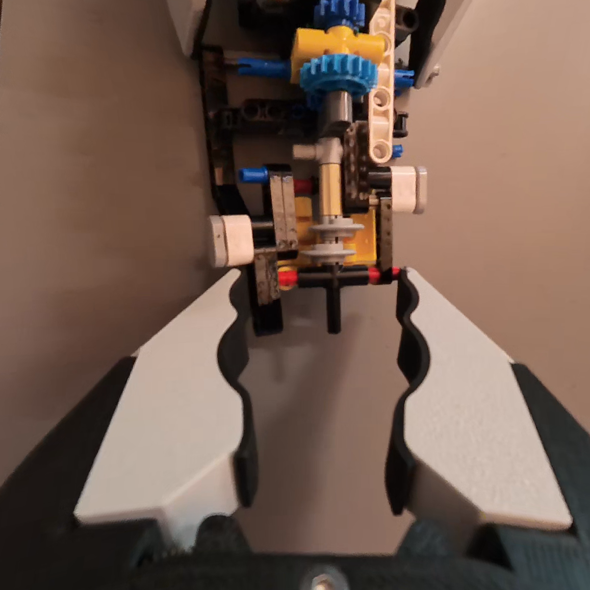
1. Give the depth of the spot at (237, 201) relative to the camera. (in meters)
It's about 0.156 m away.
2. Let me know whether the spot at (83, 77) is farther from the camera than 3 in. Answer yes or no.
yes
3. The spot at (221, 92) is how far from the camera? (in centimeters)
It's about 15.6 cm away.
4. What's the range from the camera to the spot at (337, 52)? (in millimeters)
Looks like 113 mm.
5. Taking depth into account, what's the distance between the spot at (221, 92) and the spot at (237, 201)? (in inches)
The distance is about 1.6 in.
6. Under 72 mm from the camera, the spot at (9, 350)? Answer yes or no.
no
